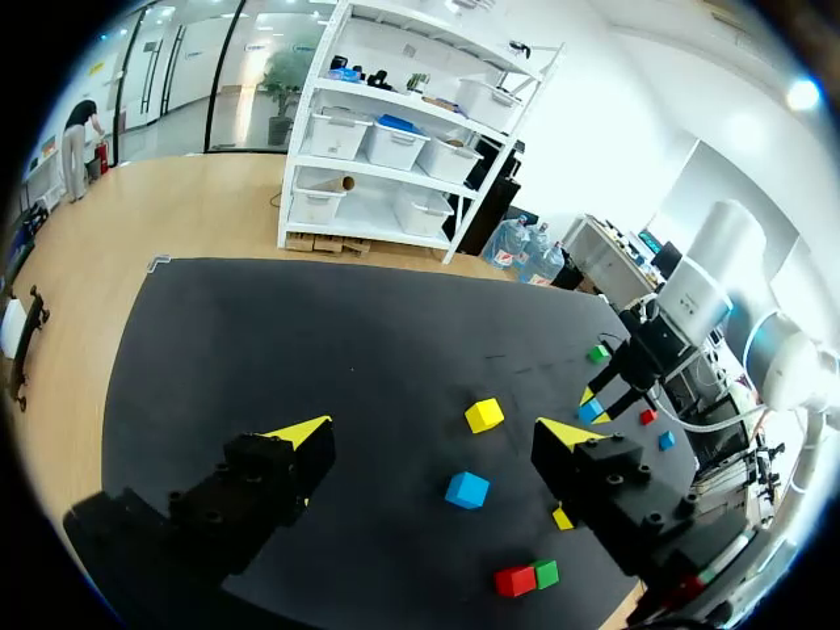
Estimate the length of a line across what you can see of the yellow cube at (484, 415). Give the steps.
Actual size ≈ 4.0 cm
Endpoints: (468, 423), (499, 408)
Apparent size = √((499 - 468)² + (423 - 408)²) = 34 px
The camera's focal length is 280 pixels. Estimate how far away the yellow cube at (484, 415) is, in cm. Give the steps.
Depth = focal length · actual size / apparent size = 280 · 4.0 / 34 = 32.9 cm
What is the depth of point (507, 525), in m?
0.24
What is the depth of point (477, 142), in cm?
159.8
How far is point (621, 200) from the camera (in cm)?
229.8
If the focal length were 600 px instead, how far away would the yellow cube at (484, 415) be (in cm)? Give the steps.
Depth = focal length · actual size / apparent size = 600 · 4.0 / 34 = 70.6 cm
